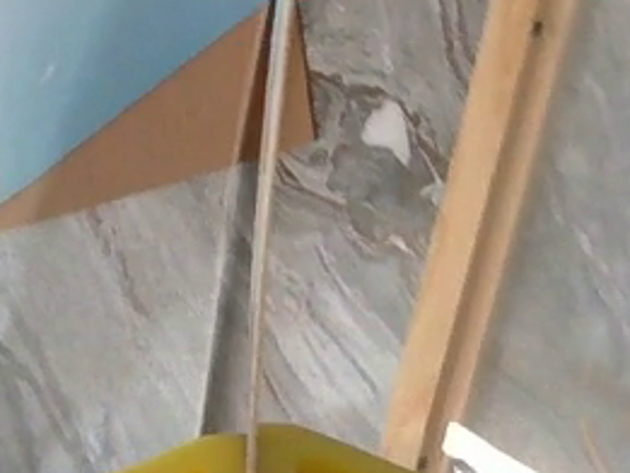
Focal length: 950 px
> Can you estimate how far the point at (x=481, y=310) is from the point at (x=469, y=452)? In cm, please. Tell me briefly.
The real-world distance between the point at (x=469, y=452) and the point at (x=481, y=310) is approximately 4.5cm.
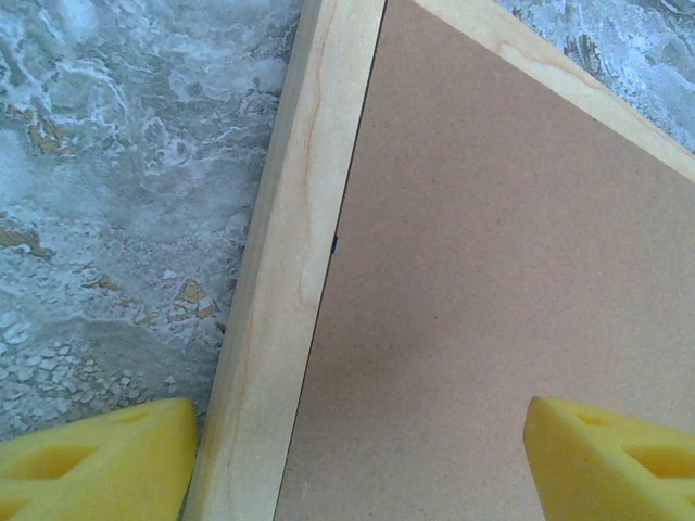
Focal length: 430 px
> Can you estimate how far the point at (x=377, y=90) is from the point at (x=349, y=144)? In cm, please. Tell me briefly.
The real-world distance between the point at (x=349, y=144) and the point at (x=377, y=90) is approximately 1.7cm.
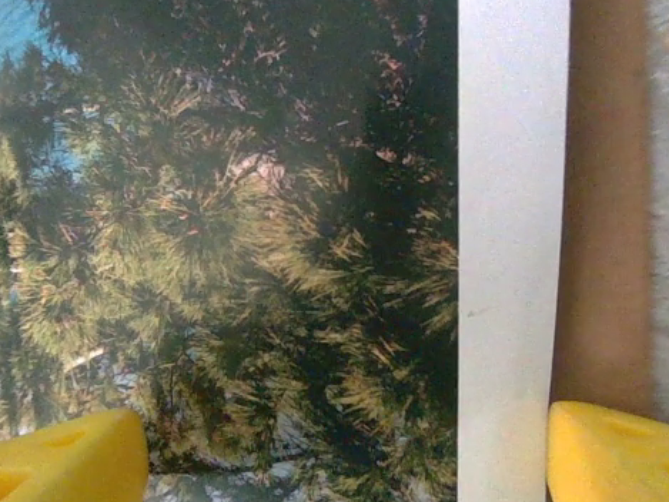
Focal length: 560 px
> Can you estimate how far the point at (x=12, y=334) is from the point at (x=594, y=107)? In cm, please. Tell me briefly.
The real-world distance between the point at (x=594, y=107) and the point at (x=12, y=334) is approximately 11.3cm.
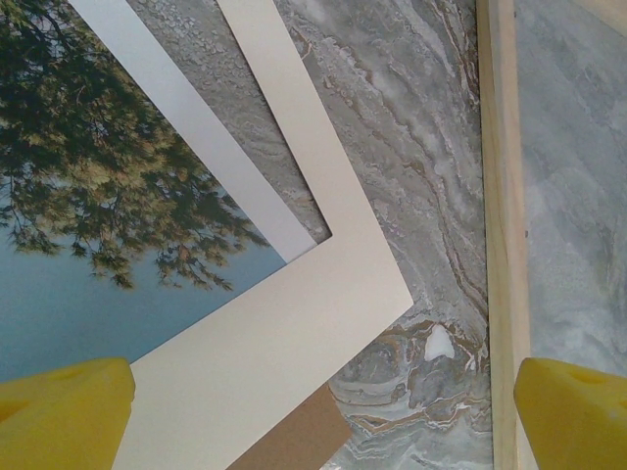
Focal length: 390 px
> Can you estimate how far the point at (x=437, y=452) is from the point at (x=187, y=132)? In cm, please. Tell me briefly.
The real-world distance between the point at (x=187, y=132) and the point at (x=437, y=452) is approximately 18.6cm.
